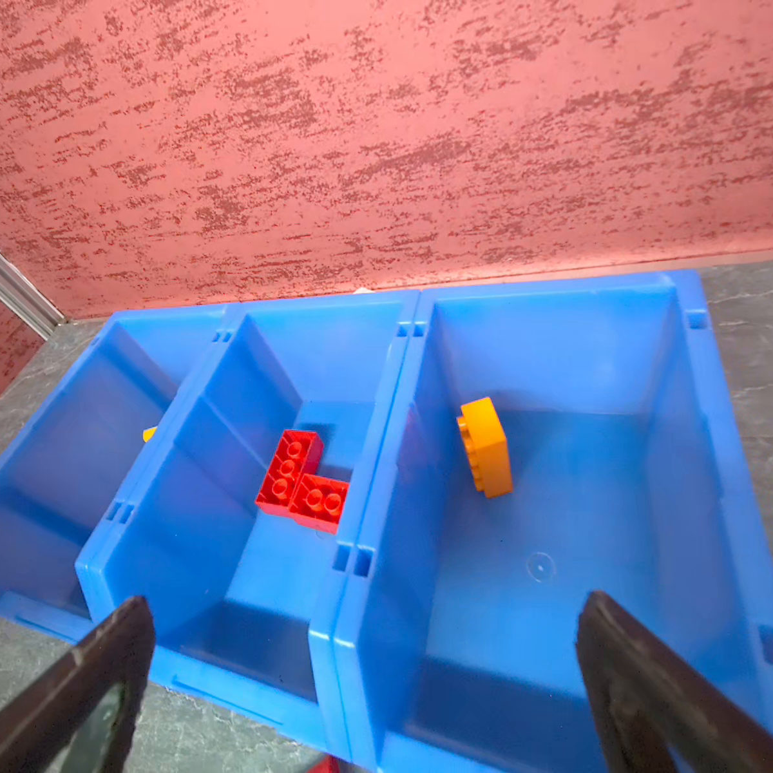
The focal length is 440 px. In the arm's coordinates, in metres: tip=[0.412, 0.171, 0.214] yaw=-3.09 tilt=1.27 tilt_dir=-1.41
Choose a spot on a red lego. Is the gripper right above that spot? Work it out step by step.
Red lego: pixel (299, 452)
Going straight down, the gripper lands at: (479, 743)
Error right in the image ~ -0.103 m
Error up in the image ~ 0.175 m
Image right, in the arm's axes = (cos(yaw), sin(yaw)) = (cos(-3.09), sin(-3.09)) = (-0.999, -0.052)
Image up, in the arm's axes = (-sin(yaw), cos(yaw)) = (0.052, -0.999)
Move = error right * image right + error up * image up = -0.103 * (-0.999, -0.052) + 0.175 * (0.052, -0.999) = (0.112, -0.169) m
Target = tip + move = (0.412, 0.171) + (0.112, -0.169) = (0.524, 0.002) m
Distance to move = sqrt(0.112**2 + (-0.169)**2) = 0.203 m
Lined up (within 0.02 m)? 0.203 >= 0.02, so no
